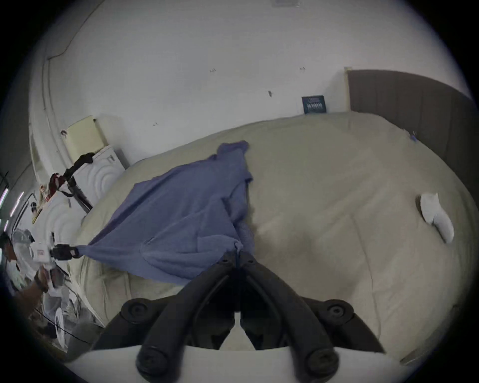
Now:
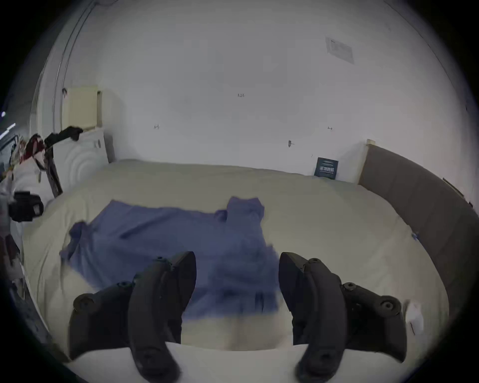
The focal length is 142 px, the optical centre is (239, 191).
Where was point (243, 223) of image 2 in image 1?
[228, 156]
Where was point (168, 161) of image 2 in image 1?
[173, 147]
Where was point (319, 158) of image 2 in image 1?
[303, 98]
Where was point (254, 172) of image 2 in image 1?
[244, 127]
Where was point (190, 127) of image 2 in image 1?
[181, 112]
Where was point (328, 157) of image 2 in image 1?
[312, 95]
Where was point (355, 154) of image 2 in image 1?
[338, 85]
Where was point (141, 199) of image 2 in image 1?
[156, 175]
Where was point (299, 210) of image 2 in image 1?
[281, 138]
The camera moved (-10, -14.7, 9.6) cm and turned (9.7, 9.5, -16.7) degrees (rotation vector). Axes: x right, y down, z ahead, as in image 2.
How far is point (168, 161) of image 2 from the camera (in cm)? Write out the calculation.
Same point in image 1: (173, 147)
Lens distortion: too large to triangulate
Depth by eye: about 99.6 cm
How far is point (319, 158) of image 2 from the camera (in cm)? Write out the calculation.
Same point in image 1: (303, 98)
Lens distortion: too large to triangulate
Depth by eye: about 86.7 cm
